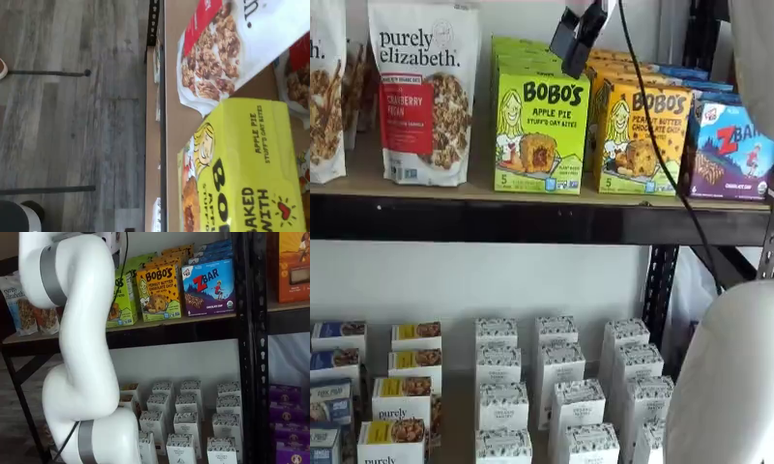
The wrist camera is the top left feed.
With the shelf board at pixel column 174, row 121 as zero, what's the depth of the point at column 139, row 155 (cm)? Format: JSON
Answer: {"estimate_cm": 72.2}
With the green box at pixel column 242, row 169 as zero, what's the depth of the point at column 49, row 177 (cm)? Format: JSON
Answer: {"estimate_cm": 83.9}
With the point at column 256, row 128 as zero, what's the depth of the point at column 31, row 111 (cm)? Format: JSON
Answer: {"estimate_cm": 91.8}
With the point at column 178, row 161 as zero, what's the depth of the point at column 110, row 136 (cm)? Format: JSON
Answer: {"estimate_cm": 77.3}
